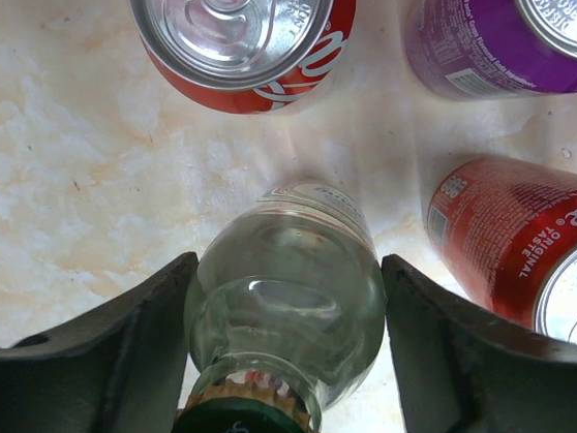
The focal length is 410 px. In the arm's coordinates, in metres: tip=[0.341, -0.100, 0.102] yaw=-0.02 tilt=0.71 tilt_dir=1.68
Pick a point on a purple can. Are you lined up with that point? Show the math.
Purple can: at (490, 27)
Going straight down, the gripper lands at: (291, 265)
Offset right in the image ≈ 0.058 m
Offset up in the image ≈ 0.074 m
Image right, in the arm's axes = (cos(yaw), sin(yaw)) = (cos(-0.02), sin(-0.02)) = (1.000, -0.020)
Image up, in the arm's axes = (-sin(yaw), cos(yaw)) = (0.020, 1.000)
Move = offset right · image right + offset up · image up = 0.058 · (1.000, -0.020) + 0.074 · (0.020, 1.000) = (0.059, 0.073) m
Target = tip + move = (0.341, -0.100) + (0.059, 0.073) = (0.400, -0.027) m
Length of the move = √(0.059² + 0.073²) = 0.094 m
Lined up (within 0.02 m)? 0.094 ≥ 0.02, so no
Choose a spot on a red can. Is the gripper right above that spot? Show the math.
Red can: at (237, 27)
Going straight down, the gripper lands at: (291, 265)
Offset right in the image ≈ -0.009 m
Offset up in the image ≈ 0.074 m
Image right, in the arm's axes = (cos(yaw), sin(yaw)) = (cos(-0.02), sin(-0.02)) = (1.000, -0.020)
Image up, in the arm's axes = (-sin(yaw), cos(yaw)) = (0.020, 1.000)
Move = offset right · image right + offset up · image up = -0.009 · (1.000, -0.020) + 0.074 · (0.020, 1.000) = (-0.008, 0.074) m
Target = tip + move = (0.341, -0.100) + (-0.008, 0.074) = (0.333, -0.026) m
Length of the move = √((-0.008)² + 0.074²) = 0.074 m
Lined up (within 0.02 m)? 0.074 ≥ 0.02, so no
